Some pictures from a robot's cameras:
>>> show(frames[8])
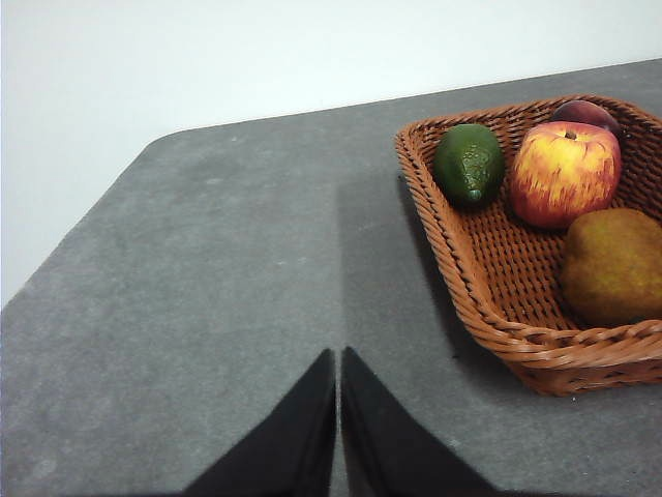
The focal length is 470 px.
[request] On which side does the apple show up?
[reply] Right
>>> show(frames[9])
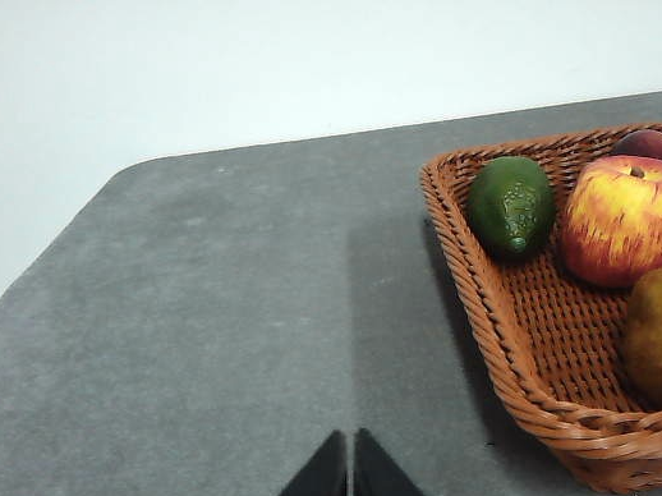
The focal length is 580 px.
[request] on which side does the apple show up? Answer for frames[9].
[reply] Right
